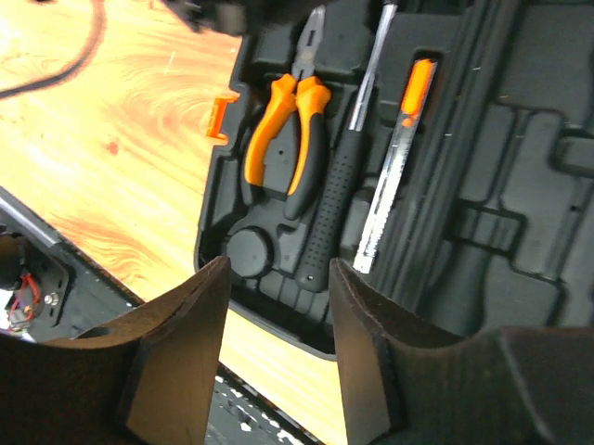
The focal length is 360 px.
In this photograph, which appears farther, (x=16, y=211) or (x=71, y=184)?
(x=16, y=211)

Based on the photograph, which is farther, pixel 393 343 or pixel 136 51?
pixel 136 51

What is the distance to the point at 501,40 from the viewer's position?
183 mm

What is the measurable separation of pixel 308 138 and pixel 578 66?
0.471 ft

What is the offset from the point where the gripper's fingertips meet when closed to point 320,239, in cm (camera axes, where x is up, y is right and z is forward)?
(0.7, 2.3, 8.3)

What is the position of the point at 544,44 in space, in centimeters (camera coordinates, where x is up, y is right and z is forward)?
(9.0, 12.7, 18.2)

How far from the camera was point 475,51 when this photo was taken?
0.186m

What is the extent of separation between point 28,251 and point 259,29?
418mm

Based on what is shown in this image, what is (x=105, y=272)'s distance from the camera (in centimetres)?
37.2

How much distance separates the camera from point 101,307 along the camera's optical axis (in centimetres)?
36.4

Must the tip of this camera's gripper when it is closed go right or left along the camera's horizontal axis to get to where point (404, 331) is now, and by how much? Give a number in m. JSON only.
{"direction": "right", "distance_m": 0.029}

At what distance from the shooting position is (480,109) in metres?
0.188

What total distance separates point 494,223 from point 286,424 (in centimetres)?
20.3

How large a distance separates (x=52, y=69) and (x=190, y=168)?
0.821 feet

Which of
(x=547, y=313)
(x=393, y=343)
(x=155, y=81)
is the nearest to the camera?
(x=393, y=343)

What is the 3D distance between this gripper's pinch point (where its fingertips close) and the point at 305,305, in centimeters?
11.0

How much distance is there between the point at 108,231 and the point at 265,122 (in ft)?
0.716

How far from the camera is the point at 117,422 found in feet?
0.207

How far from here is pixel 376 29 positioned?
0.216 metres

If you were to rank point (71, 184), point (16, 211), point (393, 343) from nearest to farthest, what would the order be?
point (393, 343)
point (71, 184)
point (16, 211)

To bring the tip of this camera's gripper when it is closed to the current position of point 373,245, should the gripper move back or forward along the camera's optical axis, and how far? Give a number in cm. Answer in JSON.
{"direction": "forward", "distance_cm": 6.1}

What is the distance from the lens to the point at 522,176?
0.179m

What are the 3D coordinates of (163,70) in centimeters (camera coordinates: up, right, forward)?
(13.7, -12.0, 32.9)

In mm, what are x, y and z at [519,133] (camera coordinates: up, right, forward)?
(44, 115, 183)

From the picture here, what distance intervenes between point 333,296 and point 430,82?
132 mm

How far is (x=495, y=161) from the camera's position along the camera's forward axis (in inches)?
7.26

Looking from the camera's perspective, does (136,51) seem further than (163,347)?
Yes
